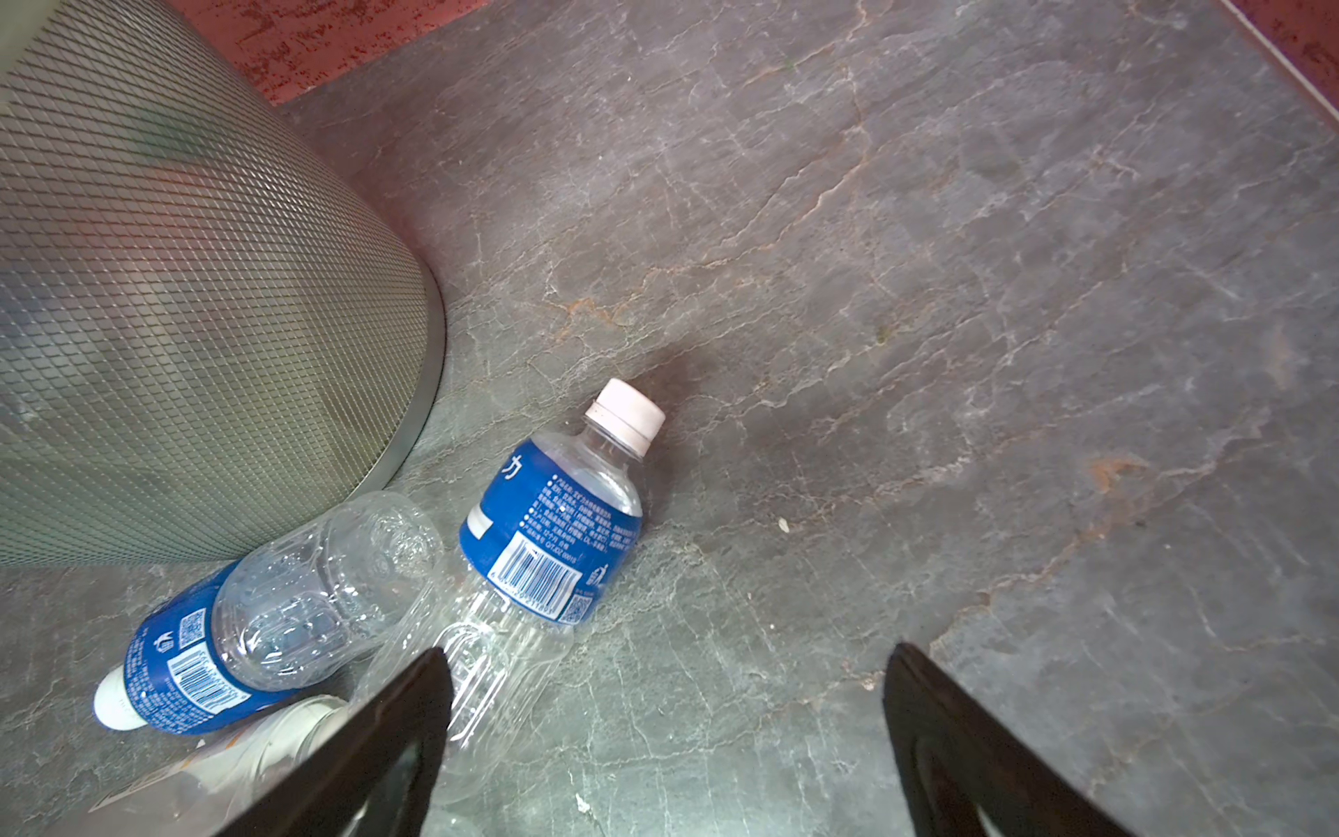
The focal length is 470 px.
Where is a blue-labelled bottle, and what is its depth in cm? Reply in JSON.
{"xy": [258, 632], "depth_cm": 19.5}
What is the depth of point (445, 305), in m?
0.30
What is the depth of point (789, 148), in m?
0.27
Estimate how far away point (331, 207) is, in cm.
22.6
